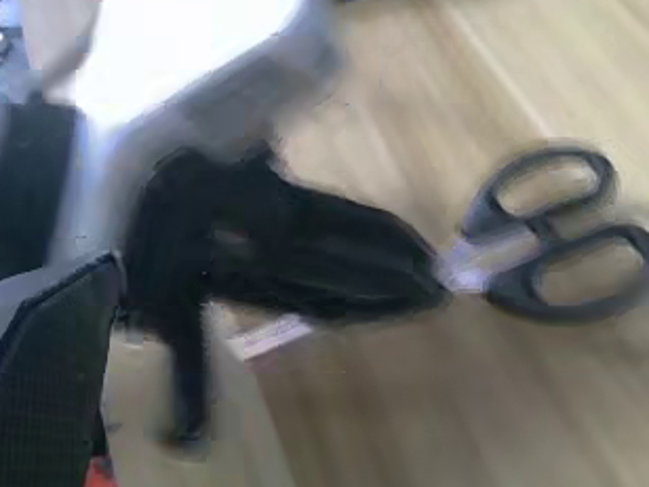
Q: I want to know how far the spot at 386,300 is from the camera.
A: 24.0 cm
Q: Say how much deeper the spot at 614,55 sits than the spot at 572,435.
A: 8.2 cm
Q: What's the z-distance of the spot at 597,422 from the camera?
A: 25.9 cm
Q: What distance separates the spot at 481,226 from the camera?
A: 30.2 cm
